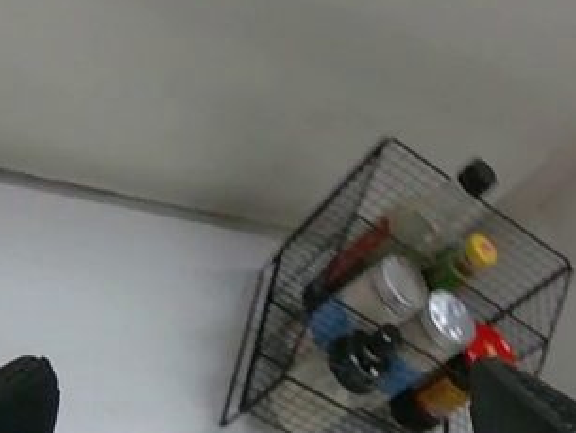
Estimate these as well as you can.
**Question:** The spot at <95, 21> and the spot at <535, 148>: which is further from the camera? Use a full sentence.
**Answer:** Between the spot at <95, 21> and the spot at <535, 148>, the more distant from the lens is the spot at <535, 148>.

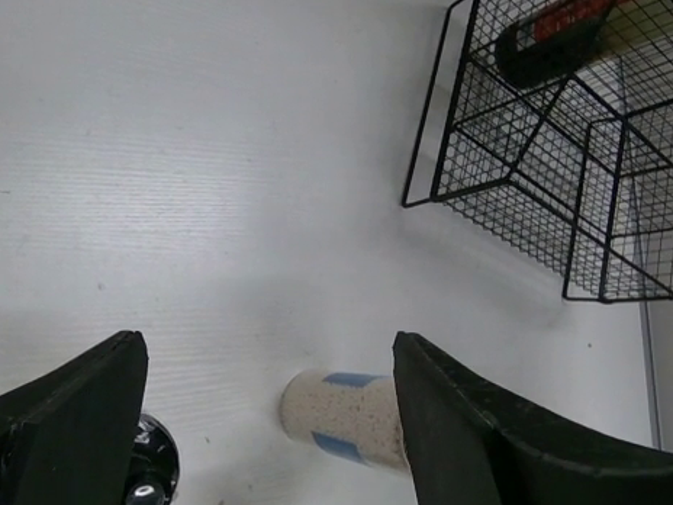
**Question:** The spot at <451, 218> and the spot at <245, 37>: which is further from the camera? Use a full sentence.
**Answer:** Between the spot at <451, 218> and the spot at <245, 37>, the more distant from the lens is the spot at <451, 218>.

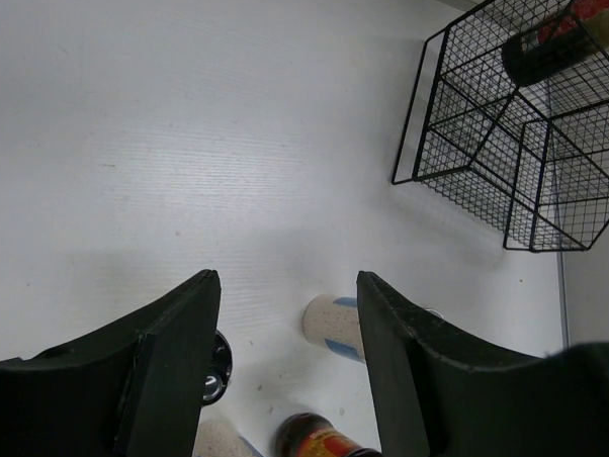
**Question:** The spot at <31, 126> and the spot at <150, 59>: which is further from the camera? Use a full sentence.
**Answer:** Between the spot at <31, 126> and the spot at <150, 59>, the more distant from the lens is the spot at <150, 59>.

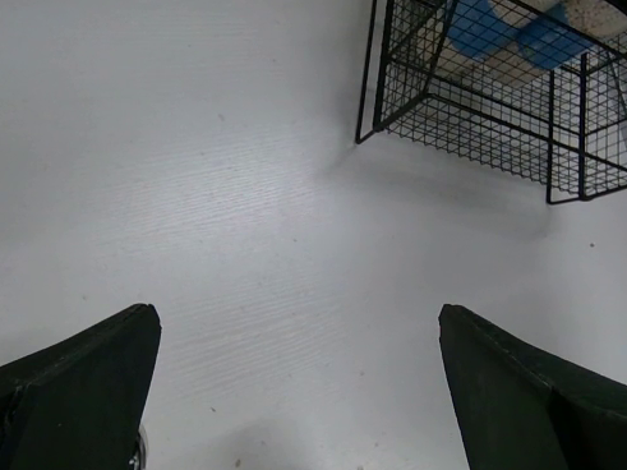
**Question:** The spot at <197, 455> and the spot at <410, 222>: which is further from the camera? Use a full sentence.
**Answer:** Between the spot at <197, 455> and the spot at <410, 222>, the more distant from the lens is the spot at <410, 222>.

